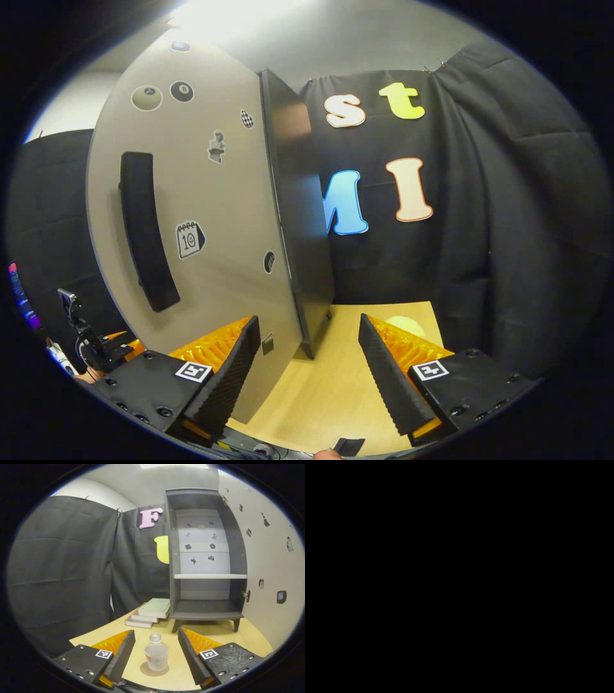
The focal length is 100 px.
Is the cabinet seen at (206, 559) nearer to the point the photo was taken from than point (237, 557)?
no
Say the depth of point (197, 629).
0.474 metres
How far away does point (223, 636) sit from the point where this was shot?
0.346 metres
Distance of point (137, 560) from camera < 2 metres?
yes
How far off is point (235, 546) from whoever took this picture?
0.421 metres
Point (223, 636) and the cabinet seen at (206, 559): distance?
0.562 metres
